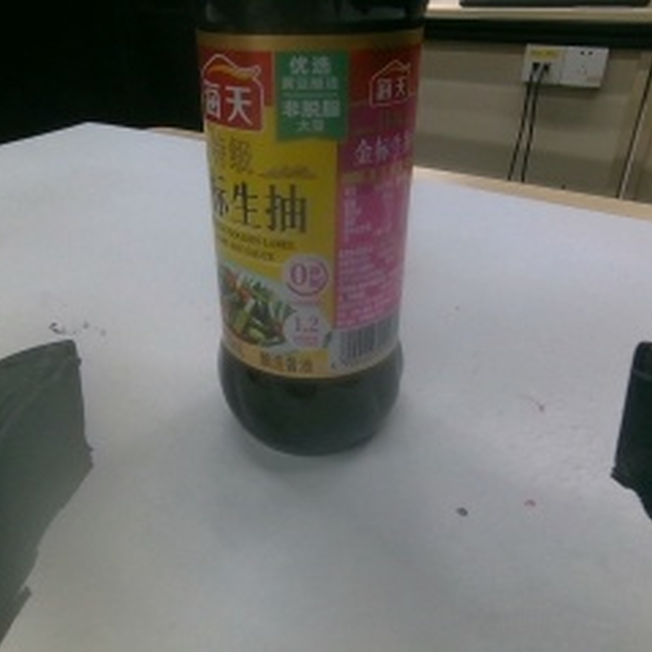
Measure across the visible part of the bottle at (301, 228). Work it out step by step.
Physical size ~ 5.5 cm
Edges: (215, 228), (406, 228)
Apparent size = 406 - 215 = 191 px
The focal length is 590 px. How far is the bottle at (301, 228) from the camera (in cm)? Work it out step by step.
Depth = focal length * physical size / apparent size = 590 * 5.5 / 191 = 17.0 cm
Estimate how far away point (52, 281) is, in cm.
32.5
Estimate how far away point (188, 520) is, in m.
0.179
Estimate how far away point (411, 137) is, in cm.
16.2
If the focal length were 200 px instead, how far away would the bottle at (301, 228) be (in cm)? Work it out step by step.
Depth = focal length * physical size / apparent size = 200 * 5.5 / 191 = 5.8 cm
